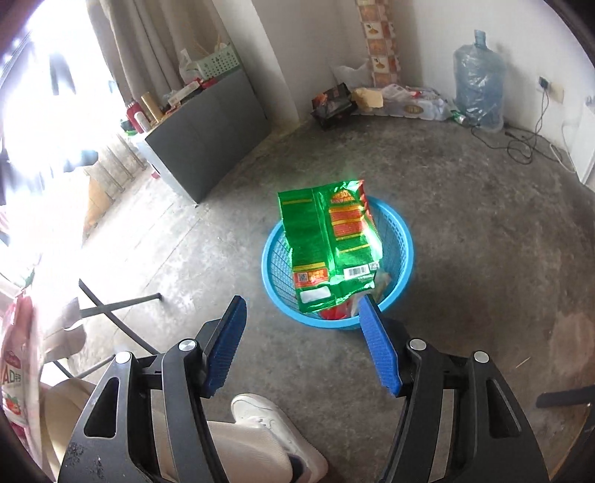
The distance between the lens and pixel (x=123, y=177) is 1.546m.
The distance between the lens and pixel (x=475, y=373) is 0.050m.
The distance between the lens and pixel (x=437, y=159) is 0.694m.
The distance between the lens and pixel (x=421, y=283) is 0.502m.
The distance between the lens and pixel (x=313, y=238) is 0.399m.
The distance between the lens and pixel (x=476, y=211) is 0.546m.
